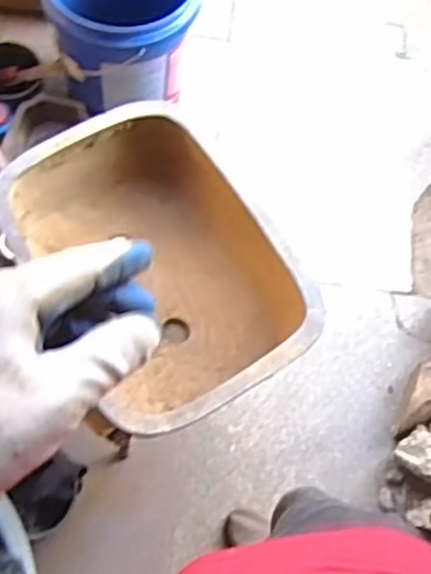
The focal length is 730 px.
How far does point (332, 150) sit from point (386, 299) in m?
0.357

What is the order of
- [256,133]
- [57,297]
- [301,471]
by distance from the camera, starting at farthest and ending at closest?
[256,133] → [301,471] → [57,297]

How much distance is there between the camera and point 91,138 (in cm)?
110.9

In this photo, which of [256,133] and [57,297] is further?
[256,133]

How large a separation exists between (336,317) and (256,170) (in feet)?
1.156

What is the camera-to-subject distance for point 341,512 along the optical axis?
24.11 inches

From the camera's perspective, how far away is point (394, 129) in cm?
165.9

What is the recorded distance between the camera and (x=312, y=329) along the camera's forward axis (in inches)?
39.92

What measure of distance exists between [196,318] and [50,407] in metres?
0.864

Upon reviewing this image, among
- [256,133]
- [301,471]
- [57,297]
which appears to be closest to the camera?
[57,297]

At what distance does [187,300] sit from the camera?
3.854ft

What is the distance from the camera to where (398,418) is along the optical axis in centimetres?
145.2

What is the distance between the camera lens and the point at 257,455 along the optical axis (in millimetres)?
1404

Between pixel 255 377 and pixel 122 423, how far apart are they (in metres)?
0.189

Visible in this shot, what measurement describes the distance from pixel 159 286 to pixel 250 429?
0.400m

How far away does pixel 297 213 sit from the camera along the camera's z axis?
1546mm

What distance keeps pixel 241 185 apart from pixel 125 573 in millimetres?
781

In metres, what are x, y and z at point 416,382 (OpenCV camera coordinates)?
(0.377, 0.177, 1.402)

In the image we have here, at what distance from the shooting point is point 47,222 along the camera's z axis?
1.164m

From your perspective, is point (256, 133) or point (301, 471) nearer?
point (301, 471)

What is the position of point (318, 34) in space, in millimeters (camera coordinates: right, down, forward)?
(253, -625, 1779)

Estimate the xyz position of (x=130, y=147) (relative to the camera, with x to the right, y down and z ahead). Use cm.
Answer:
(-13.6, -22.3, 114.5)
